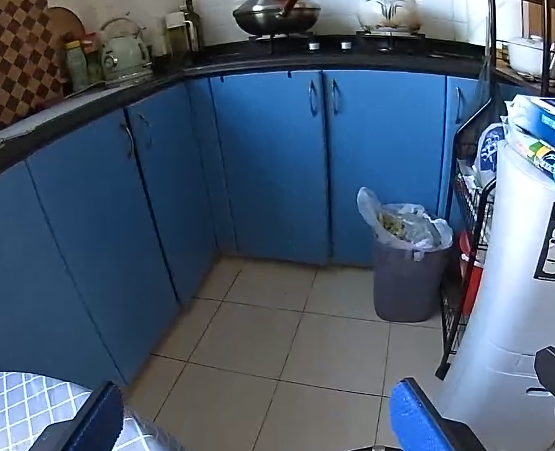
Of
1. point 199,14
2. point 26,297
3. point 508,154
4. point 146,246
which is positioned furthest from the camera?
point 199,14

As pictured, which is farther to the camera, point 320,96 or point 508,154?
point 320,96

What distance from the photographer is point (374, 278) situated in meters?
1.214

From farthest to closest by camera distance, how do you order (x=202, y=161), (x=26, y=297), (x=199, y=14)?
(x=199, y=14) > (x=202, y=161) > (x=26, y=297)

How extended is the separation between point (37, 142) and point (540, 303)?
0.991m

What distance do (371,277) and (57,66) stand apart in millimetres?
1370

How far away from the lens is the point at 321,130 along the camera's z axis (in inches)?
47.39

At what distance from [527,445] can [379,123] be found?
3.305ft

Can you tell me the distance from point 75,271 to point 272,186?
749 mm

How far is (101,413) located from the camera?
0.269 feet

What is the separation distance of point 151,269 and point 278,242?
52.9cm

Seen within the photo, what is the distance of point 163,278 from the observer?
3.866ft

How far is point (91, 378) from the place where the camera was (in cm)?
84.0

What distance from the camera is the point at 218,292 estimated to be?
140.9cm

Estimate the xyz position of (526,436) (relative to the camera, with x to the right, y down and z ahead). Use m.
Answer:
(0.612, 0.468, 0.673)

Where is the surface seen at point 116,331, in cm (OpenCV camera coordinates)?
(-44.0, 27.9, 95.0)

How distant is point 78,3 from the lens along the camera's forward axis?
4.229 feet

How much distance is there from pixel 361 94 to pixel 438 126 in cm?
25.8

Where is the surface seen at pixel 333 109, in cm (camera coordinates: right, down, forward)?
(17.5, -37.0, 116.7)

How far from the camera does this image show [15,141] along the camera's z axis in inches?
24.42

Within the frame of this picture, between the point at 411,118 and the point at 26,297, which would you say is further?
the point at 411,118

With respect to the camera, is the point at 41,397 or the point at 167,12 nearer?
the point at 41,397

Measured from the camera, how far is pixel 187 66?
4.290 ft
